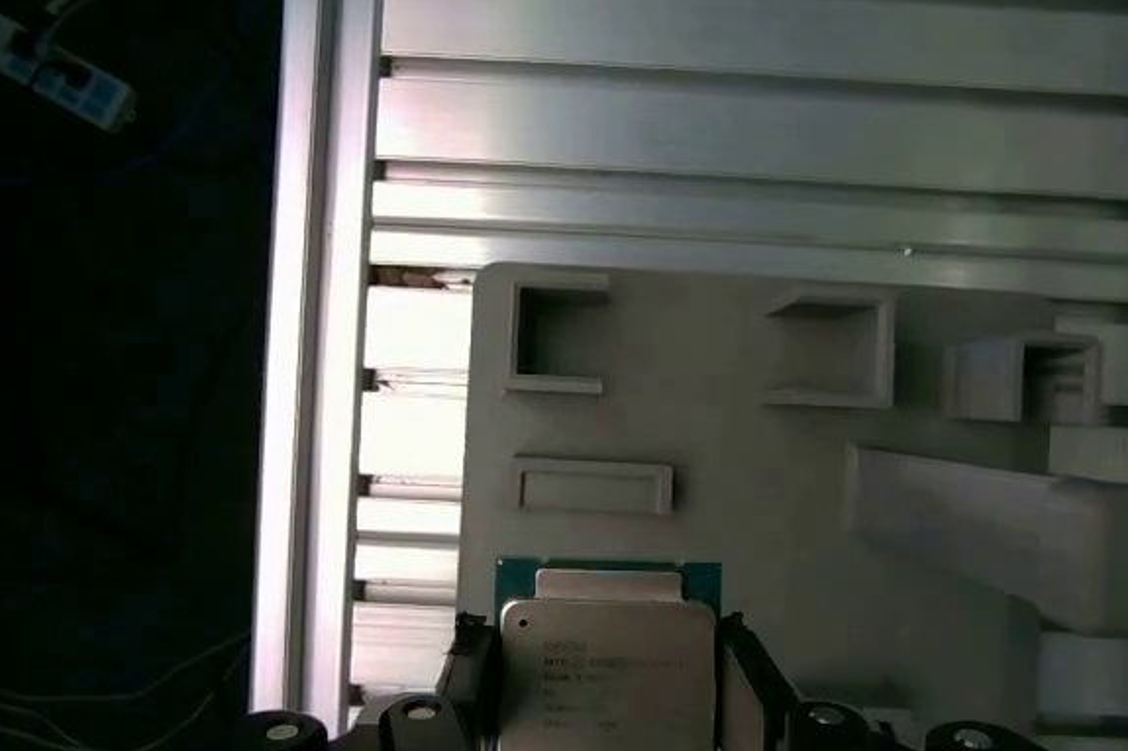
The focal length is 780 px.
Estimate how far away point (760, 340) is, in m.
0.287
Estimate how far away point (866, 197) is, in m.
0.295
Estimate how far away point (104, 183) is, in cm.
113.8
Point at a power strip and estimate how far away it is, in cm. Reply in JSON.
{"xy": [104, 100], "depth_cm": 113.2}
